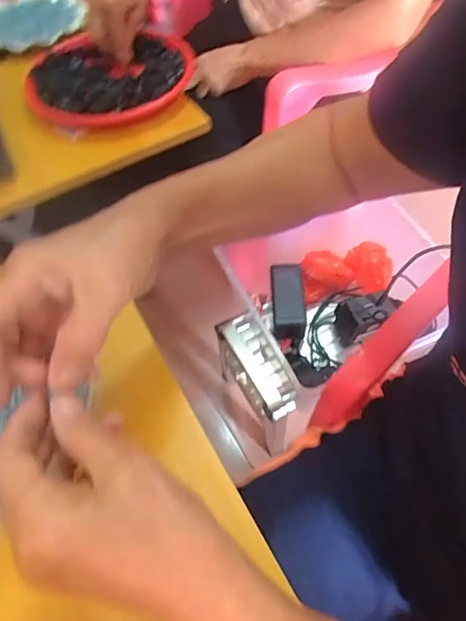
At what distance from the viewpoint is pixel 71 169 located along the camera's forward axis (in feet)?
1.909

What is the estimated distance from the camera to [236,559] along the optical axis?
0.662 ft

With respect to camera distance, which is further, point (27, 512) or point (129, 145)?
point (129, 145)

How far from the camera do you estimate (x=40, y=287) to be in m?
0.253

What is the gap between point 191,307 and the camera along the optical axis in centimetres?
90.6

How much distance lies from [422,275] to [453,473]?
0.413 m

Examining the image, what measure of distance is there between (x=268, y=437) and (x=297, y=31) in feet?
2.294

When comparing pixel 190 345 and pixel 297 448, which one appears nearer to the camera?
pixel 297 448

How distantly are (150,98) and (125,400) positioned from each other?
1.417 feet

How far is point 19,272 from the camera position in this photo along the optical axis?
0.247 meters

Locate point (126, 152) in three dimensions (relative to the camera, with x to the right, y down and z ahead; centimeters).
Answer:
(-13.8, -20.6, 59.5)

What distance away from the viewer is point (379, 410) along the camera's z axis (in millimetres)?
444

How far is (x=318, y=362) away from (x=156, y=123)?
1.390ft

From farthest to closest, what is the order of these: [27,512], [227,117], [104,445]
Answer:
[227,117] → [104,445] → [27,512]

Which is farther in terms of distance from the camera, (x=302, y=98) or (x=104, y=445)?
(x=302, y=98)

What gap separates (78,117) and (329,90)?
375mm

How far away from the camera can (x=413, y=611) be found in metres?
0.399

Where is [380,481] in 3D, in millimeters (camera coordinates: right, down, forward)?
(126, 146, 389)

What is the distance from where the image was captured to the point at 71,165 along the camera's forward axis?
1.916 ft

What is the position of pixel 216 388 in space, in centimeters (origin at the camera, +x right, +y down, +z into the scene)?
(-3.4, 16.1, 94.5)

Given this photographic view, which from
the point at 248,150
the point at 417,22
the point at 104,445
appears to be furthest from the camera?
the point at 417,22

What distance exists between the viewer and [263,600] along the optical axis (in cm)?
19.4

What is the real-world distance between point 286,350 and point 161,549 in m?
0.566
